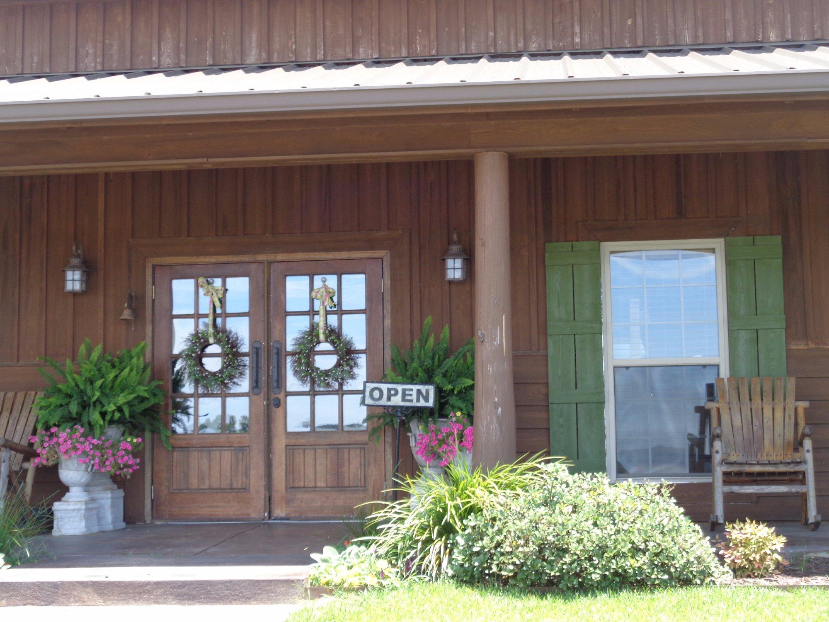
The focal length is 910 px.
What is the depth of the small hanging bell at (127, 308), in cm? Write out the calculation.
Edges: (131, 292), (122, 320)
Physical size ≈ 20.7 cm
Apparent size = sqrt((131 - 122)^2 + (320 - 292)^2) = 29 px
Distance from the camera = focal length * physical size / apparent size = 910 * 20.7 / 29 = 649.6 cm
